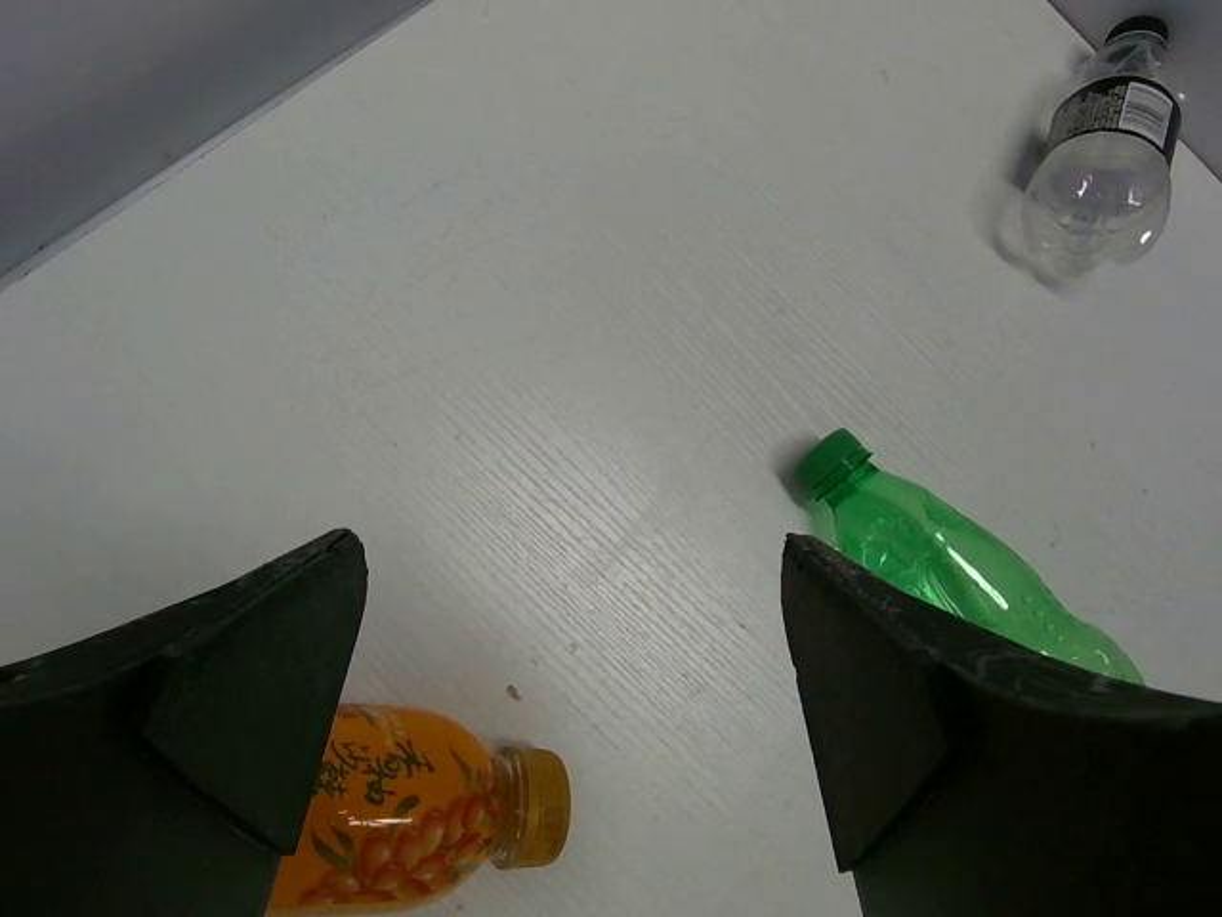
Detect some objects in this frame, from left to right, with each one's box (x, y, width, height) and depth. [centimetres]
1. orange bottle: [269, 705, 302, 210]; 22.4 cm
2. green plastic bottle: [798, 430, 344, 254]; 30.7 cm
3. clear plastic bottle: [1022, 17, 158, 260]; 35.4 cm

